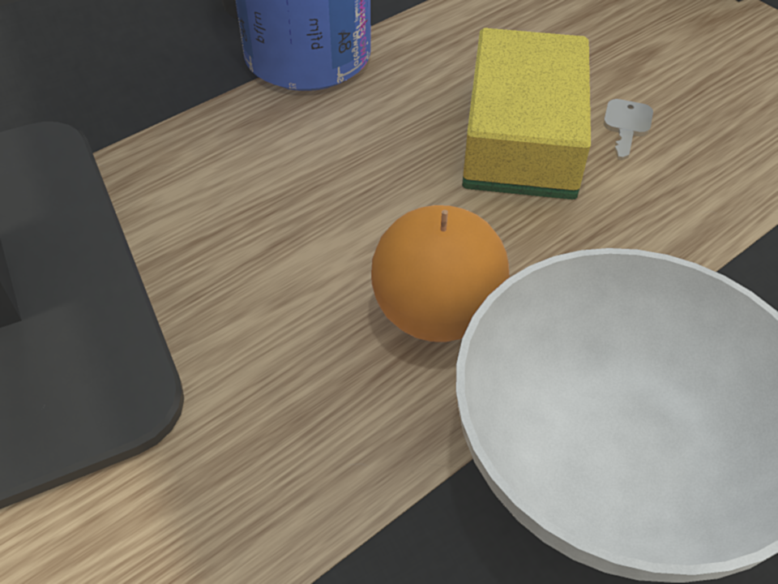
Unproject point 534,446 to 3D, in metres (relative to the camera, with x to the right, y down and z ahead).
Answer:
(0.059, 0.063, 0.339)

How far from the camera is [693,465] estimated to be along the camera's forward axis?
1.098 feet

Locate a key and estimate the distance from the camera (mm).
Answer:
(627, 122), 471 mm

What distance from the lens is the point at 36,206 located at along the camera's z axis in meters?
0.417

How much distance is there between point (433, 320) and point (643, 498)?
10.7cm

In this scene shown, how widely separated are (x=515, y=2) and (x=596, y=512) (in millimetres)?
360

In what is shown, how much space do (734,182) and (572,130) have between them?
0.101 m

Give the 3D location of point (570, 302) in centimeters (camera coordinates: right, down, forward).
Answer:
(7.8, 0.4, 35.8)

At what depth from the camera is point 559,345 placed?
1.183 feet

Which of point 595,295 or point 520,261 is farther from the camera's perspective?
point 520,261

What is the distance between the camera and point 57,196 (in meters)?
0.421

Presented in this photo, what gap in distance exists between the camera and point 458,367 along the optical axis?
0.310 meters

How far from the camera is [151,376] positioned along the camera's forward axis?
1.159 feet

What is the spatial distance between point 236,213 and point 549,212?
16.1 centimetres

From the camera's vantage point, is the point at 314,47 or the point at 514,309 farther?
the point at 314,47

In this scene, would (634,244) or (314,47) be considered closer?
(634,244)

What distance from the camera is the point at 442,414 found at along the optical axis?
354 mm

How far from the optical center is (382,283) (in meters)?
0.352
